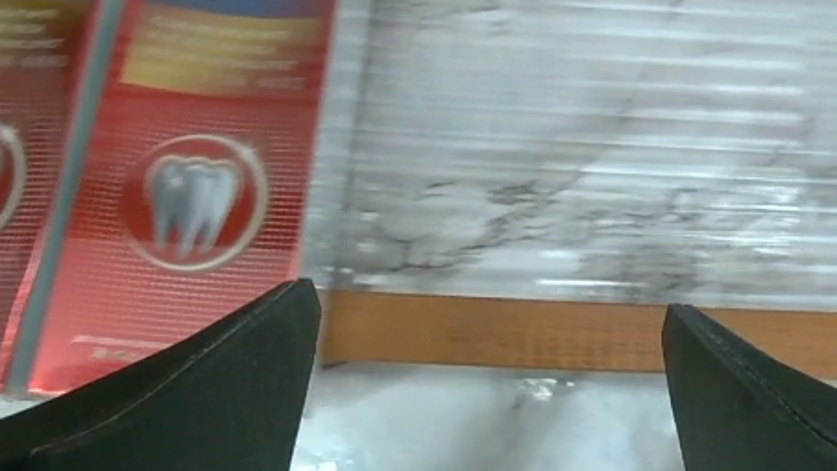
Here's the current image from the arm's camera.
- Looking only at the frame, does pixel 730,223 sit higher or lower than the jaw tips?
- higher
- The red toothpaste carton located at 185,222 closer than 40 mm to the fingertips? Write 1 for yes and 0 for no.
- 0
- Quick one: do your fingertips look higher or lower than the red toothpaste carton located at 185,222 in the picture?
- lower
